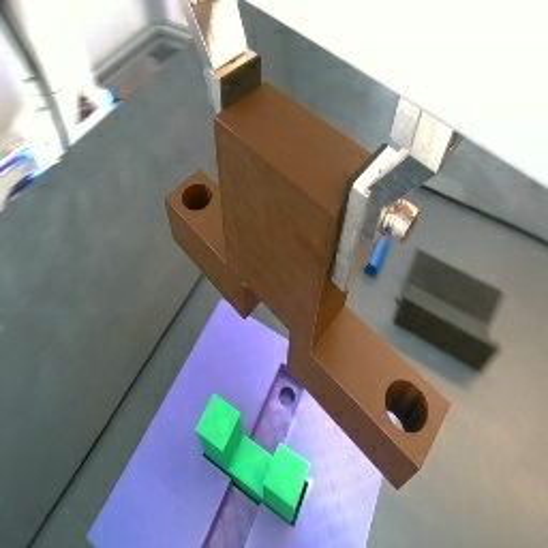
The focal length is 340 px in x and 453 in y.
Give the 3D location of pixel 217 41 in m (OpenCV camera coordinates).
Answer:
(-0.021, -0.073, 0.138)

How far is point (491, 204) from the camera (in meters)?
0.557

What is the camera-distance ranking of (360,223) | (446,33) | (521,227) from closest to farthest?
(446,33) < (360,223) < (521,227)

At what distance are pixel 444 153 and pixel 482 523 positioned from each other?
394 mm

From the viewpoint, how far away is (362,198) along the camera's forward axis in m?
0.108

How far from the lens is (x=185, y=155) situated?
0.501 m

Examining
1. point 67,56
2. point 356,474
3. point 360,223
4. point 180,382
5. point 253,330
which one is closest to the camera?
point 360,223

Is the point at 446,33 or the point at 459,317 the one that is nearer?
the point at 446,33

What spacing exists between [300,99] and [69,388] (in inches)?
21.51

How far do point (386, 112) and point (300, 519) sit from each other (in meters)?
0.529

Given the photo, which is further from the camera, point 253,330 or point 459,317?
point 459,317

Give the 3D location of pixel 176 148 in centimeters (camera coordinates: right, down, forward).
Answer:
(-13.4, -14.1, 49.1)

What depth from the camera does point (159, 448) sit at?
0.345 meters

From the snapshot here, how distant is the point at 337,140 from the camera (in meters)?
0.136

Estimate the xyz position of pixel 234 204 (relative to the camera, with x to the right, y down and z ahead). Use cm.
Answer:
(-1.6, -2.6, 16.0)

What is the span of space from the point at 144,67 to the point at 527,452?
1.054m

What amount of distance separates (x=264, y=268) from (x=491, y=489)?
14.61 inches

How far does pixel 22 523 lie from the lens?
0.346m

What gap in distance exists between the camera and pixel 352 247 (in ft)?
0.400

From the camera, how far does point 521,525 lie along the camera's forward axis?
1.166 feet

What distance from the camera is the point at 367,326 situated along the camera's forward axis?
184mm

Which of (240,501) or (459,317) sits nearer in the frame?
(240,501)

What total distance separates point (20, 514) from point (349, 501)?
33.7 cm
